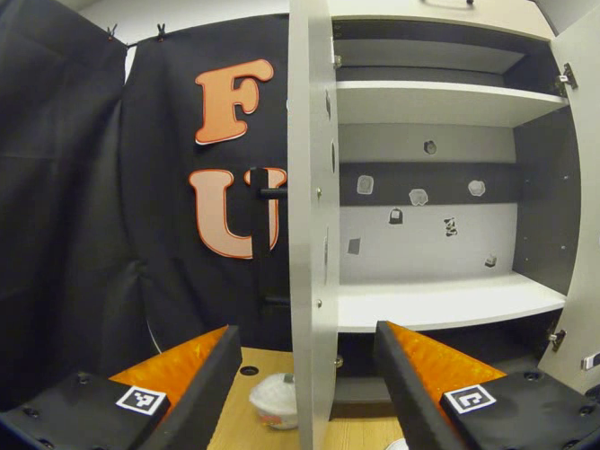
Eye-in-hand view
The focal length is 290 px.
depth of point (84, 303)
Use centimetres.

Its depth is about 65.7 centimetres.

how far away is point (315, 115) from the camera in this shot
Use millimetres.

It's roughly 189 millimetres from the lens.

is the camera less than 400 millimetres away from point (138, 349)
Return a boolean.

false

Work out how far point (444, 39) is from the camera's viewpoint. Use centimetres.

Depth: 42.5 centimetres.

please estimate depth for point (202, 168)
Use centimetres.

It's about 78.6 centimetres away.

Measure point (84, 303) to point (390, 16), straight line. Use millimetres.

approx 1115 millimetres

